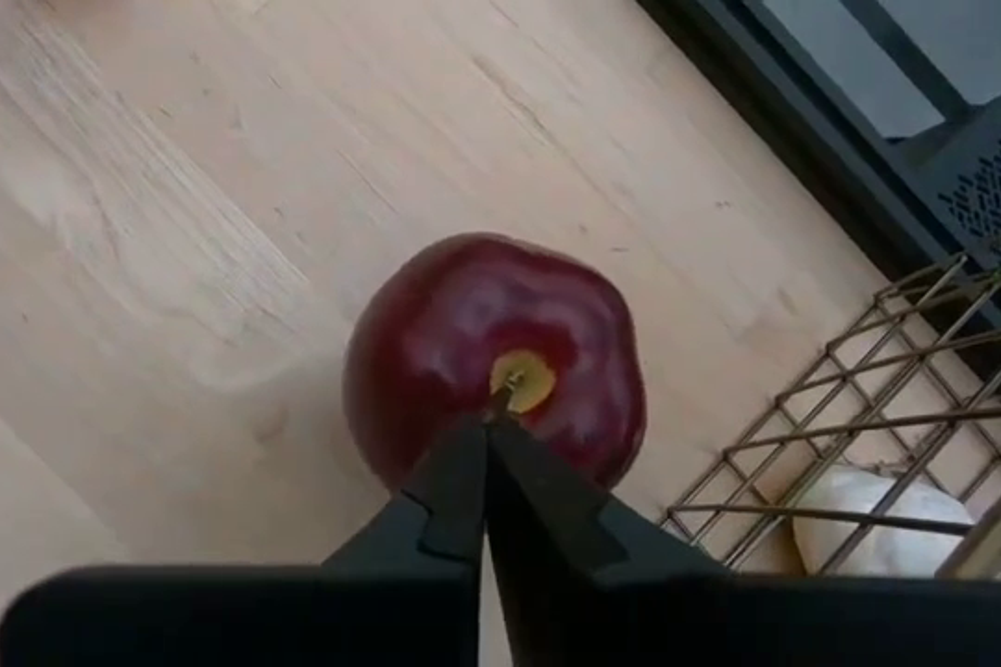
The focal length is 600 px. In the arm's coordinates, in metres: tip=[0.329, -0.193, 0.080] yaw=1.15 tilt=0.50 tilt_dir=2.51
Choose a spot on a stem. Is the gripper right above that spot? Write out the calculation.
Stem: pixel (521, 386)
Going straight down, the gripper lands at: (437, 428)
Gap right in the image ≈ 0.008 m
Gap up in the image ≈ 0.010 m
Image right, in the arm's axes = (cos(yaw), sin(yaw)) = (cos(1.15), sin(1.15)) = (0.408, 0.913)
Image up, in the arm's axes = (-sin(yaw), cos(yaw)) = (-0.913, 0.408)
Move = gap right * image right + gap up * image up = 0.008 * (0.408, 0.913) + 0.010 * (-0.913, 0.408) = (-0.006, 0.011) m
Target = tip + move = (0.329, -0.193) + (-0.006, 0.011) = (0.323, -0.182) m
Length of the move = sqrt((-0.006)^2 + 0.011^2) = 0.013 m
Lined up (within 0.02 m)? 0.013 < 0.02, so yes
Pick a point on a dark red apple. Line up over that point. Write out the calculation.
Dark red apple: pixel (468, 343)
Going straight down, the gripper lands at: (437, 428)
Gap right in the image ≈ -0.003 m
Gap up in the image ≈ 0.018 m
Image right, in the arm's axes = (cos(yaw), sin(yaw)) = (cos(1.15), sin(1.15)) = (0.408, 0.913)
Image up, in the arm's axes = (-sin(yaw), cos(yaw)) = (-0.913, 0.408)
Move = gap right * image right + gap up * image up = -0.003 * (0.408, 0.913) + 0.018 * (-0.913, 0.408) = (-0.018, 0.005) m
Target = tip + move = (0.329, -0.193) + (-0.018, 0.005) = (0.311, -0.188) m
Length of the move = sqrt((-0.018)^2 + 0.005^2) = 0.019 m
Lined up already (within 0.02 m)? 0.019 < 0.02, so yes
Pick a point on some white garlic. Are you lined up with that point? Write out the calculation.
White garlic: pixel (849, 495)
Going straight down, the gripper lands at: (437, 428)
Gap right in the image ≈ 0.129 m
Gap up in the image ≈ -0.021 m
Image right, in the arm's axes = (cos(yaw), sin(yaw)) = (cos(1.15), sin(1.15)) = (0.408, 0.913)
Image up, in the arm's axes = (-sin(yaw), cos(yaw)) = (-0.913, 0.408)
Move = gap right * image right + gap up * image up = 0.129 * (0.408, 0.913) + (-0.021) * (-0.913, 0.408) = (0.072, 0.109) m
Target = tip + move = (0.329, -0.193) + (0.072, 0.109) = (0.401, -0.084) m
Length of the move = sqrt(0.072^2 + 0.109^2) = 0.131 m
Lined up (within 0.02 m)? 0.131 >= 0.02, so no
